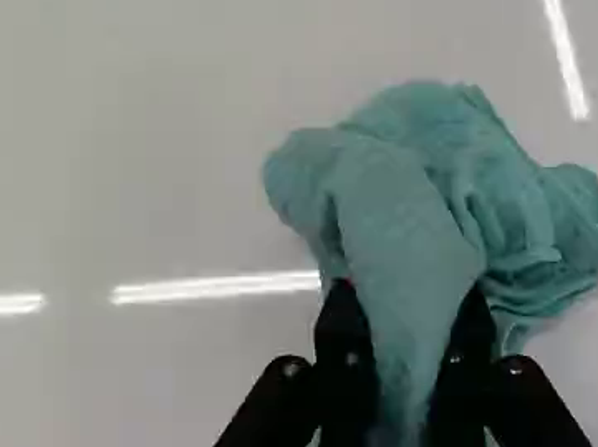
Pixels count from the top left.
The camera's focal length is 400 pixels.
Question: Distance of the spot at (113, 275) from the lens?
Answer: 25 cm.

Question: Using depth, how far is the spot at (83, 303) from the spot at (35, 378)?
Answer: 4 cm.

Question: How far back from the lens is the spot at (144, 37)?
Answer: 31 cm.

